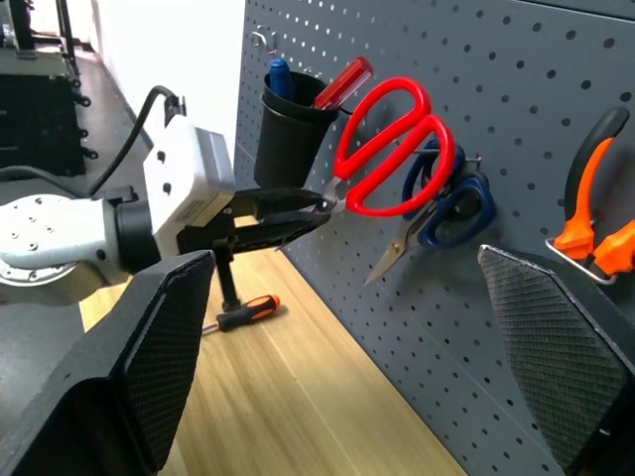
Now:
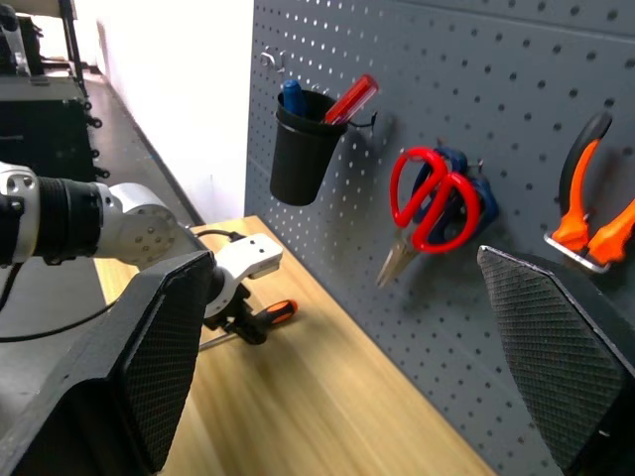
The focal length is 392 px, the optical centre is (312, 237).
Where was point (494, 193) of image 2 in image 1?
[492, 192]
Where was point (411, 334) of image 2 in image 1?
[396, 337]
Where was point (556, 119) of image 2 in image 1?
[564, 114]
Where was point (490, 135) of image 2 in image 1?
[491, 128]
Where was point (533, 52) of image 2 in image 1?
[543, 37]
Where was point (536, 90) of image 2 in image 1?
[544, 80]
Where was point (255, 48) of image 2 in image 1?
[247, 26]
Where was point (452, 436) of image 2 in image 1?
[435, 446]
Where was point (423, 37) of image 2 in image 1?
[423, 18]
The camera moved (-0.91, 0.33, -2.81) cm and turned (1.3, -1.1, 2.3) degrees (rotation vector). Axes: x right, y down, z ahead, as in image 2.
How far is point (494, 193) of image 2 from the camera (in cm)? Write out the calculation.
Match in image 1: (492, 192)
Lens distortion: small
Corrected for the turn = (492, 192) rotated by (-1.3, 1.1, -2.3) degrees = (499, 193)
Disparity in x = 499 - 494 = 5 px, too small to triangulate
Depth by eye ≈ 34.6 cm
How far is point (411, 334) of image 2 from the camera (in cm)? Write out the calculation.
Match in image 1: (396, 337)
Lens distortion: small
Corrected for the turn = (396, 337) rotated by (-1.3, 1.1, -2.3) degrees = (409, 343)
Disparity in y = 343 - 334 = 9 px, too small to triangulate
Depth by eye ≈ 49.9 cm
